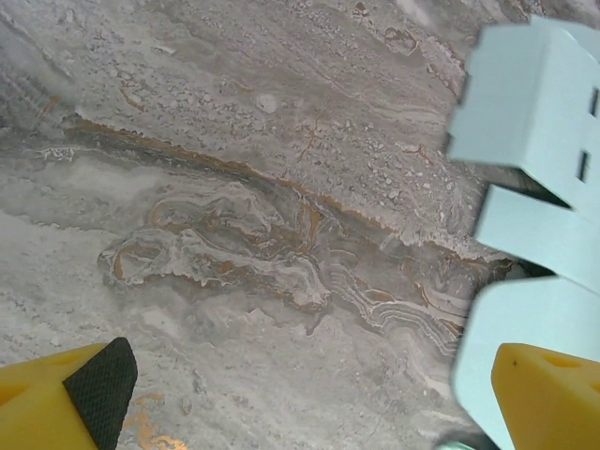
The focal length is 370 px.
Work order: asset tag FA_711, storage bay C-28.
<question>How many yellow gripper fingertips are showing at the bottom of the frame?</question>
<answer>Two yellow fingertips are showing.</answer>
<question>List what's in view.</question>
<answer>A grey-brown marbled surface, some pale bluish-white card-like pieces, and two yellow gripper fingers.</answer>
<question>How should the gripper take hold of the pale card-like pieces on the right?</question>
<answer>Grip them lightly by an edge, since they look thin and could bend or crease.</answer>
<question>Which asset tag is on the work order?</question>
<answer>The asset tag is FA_711.</answer>
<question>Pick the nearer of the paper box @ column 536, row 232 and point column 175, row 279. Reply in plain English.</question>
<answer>The nearer one is point column 175, row 279.</answer>
